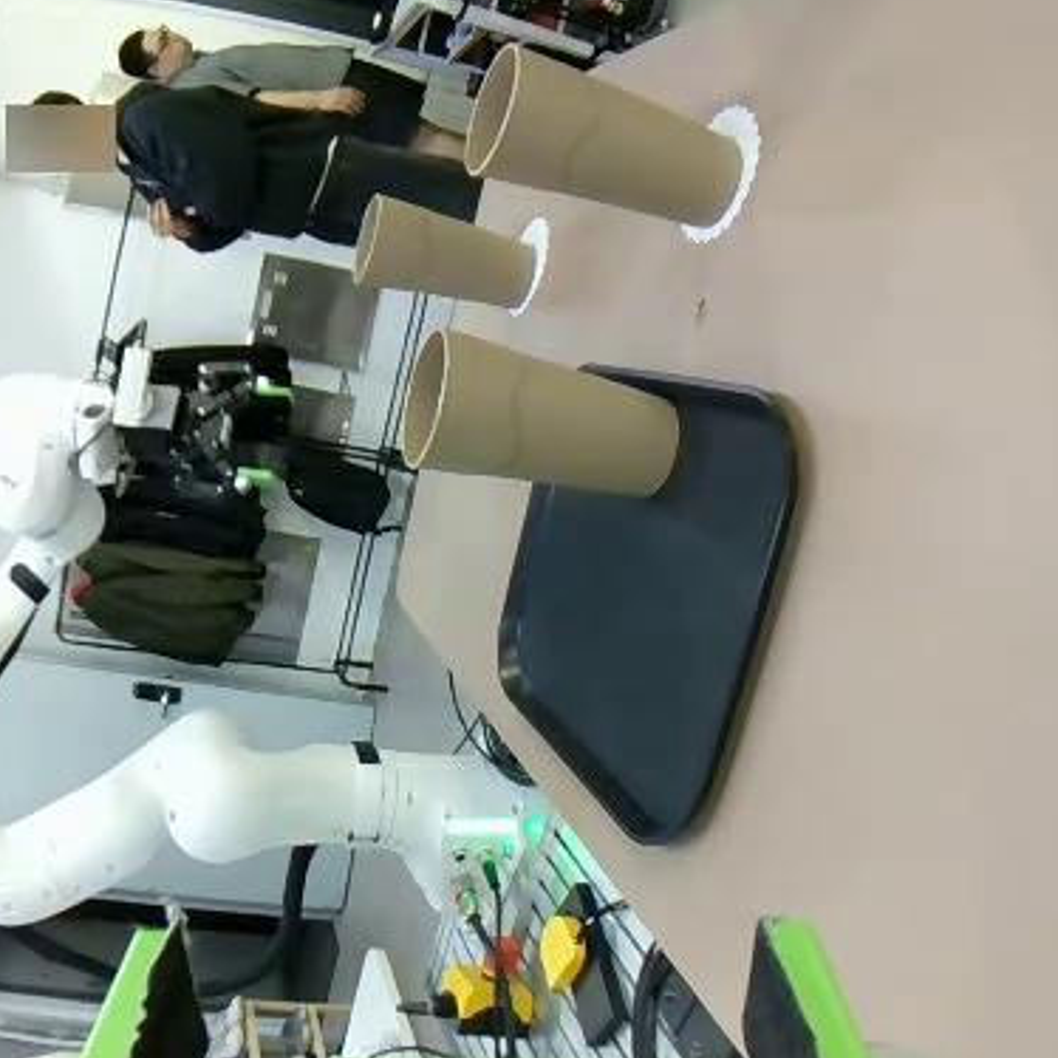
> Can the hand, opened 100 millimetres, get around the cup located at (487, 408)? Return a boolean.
true
